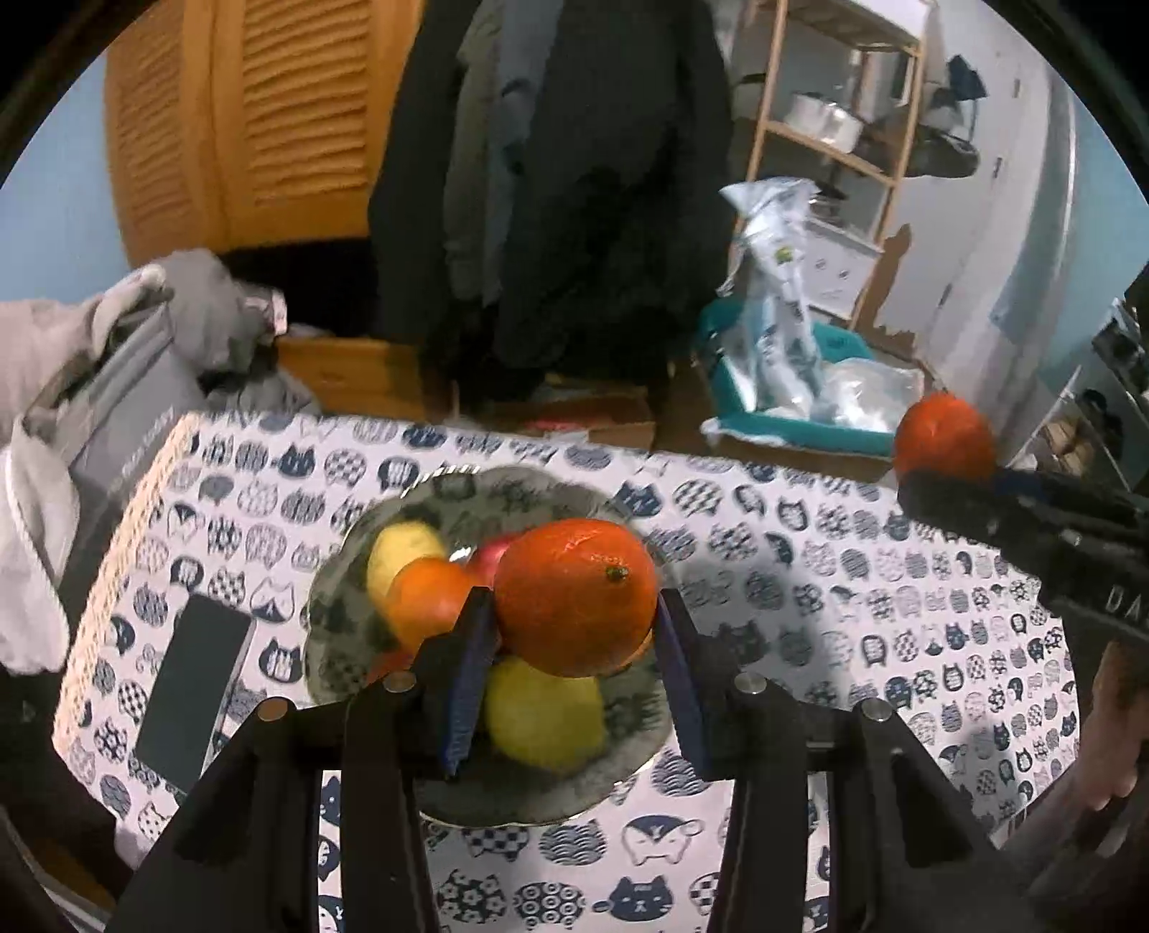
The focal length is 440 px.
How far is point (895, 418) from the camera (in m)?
0.54
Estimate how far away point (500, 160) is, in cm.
39.6
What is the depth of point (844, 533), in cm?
37.4
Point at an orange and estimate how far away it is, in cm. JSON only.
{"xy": [576, 584], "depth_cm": 10.2}
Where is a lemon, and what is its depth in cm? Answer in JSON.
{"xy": [401, 542], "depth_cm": 26.4}
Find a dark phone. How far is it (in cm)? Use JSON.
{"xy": [213, 636], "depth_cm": 24.4}
